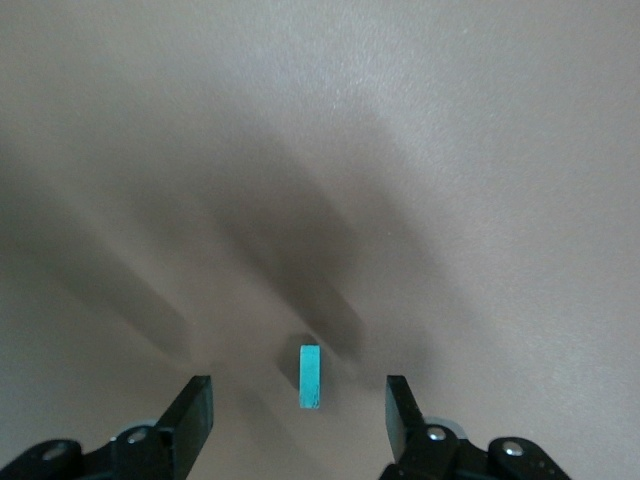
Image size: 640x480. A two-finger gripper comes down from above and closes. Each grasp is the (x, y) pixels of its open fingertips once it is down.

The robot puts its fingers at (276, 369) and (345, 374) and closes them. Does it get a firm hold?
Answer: Yes

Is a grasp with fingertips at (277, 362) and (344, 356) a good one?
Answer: Yes

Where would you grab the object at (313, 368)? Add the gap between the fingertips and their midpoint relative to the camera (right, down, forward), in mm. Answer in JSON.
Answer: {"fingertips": [[277, 369], [345, 369]], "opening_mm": 29, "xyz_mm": [-5, 54, 166]}

